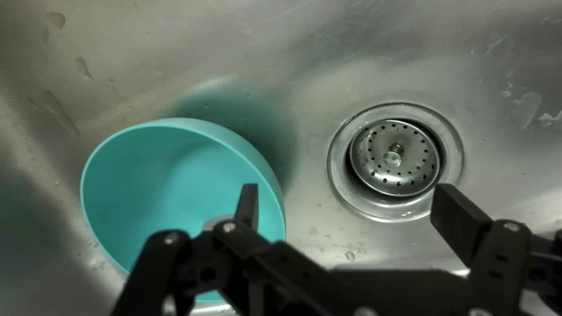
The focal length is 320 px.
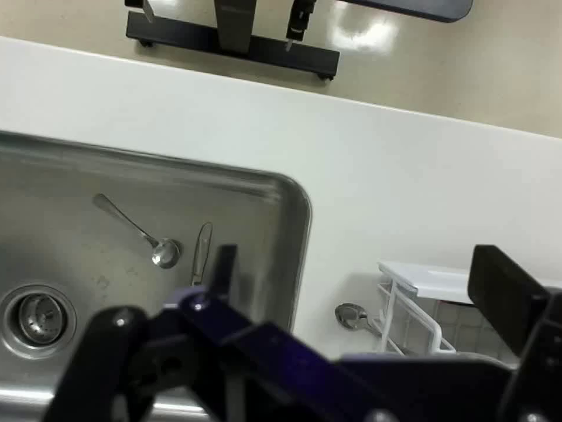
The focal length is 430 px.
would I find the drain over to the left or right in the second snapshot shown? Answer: left
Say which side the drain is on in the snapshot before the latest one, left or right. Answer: right
